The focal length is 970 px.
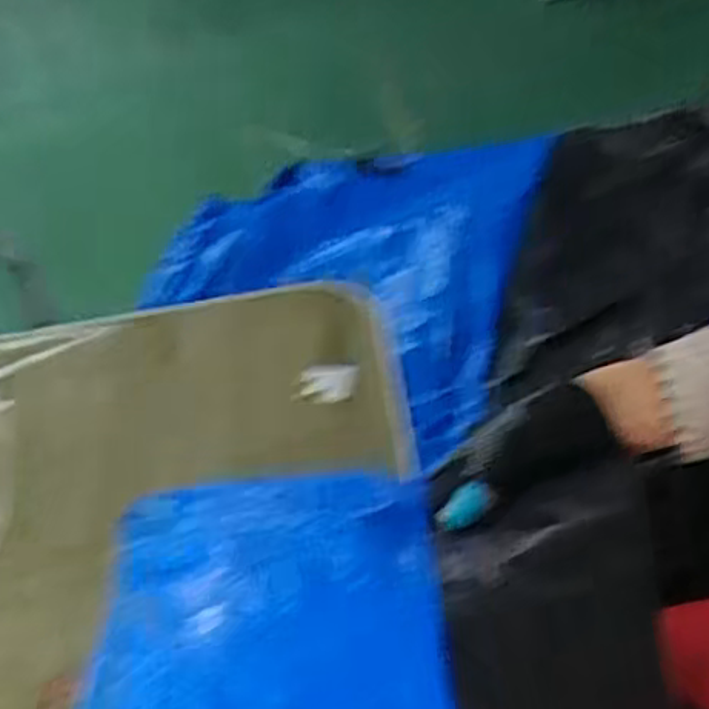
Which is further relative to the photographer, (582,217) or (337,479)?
(582,217)

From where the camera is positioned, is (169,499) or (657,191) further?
(657,191)

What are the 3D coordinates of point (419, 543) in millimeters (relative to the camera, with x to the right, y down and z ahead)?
(32, 95, 478)

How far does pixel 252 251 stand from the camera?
59.32 inches

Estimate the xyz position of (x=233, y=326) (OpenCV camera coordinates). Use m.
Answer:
(-0.089, -0.019, 0.719)

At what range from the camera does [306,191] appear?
1.554 m

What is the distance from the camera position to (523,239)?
1388mm

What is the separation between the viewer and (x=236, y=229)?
1517 mm

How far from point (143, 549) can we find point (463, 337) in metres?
0.787

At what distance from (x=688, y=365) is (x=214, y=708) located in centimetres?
31.0

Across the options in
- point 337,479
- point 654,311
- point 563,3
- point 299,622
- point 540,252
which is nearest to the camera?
point 299,622

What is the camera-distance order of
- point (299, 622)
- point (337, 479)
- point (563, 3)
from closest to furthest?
point (299, 622)
point (337, 479)
point (563, 3)

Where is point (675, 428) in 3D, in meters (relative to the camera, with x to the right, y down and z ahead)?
(0.178, 0.041, 0.527)

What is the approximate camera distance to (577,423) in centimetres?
53.3

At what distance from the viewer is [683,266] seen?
119.7 cm

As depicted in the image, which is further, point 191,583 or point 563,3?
point 563,3

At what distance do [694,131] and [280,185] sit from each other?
2.071 ft

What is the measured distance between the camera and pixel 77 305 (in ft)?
6.167

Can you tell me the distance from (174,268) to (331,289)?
0.819 metres

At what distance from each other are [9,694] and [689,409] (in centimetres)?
40.6

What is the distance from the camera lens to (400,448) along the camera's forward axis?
65.7 centimetres

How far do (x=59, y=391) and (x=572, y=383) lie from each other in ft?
1.217

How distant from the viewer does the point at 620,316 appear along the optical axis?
3.886 feet
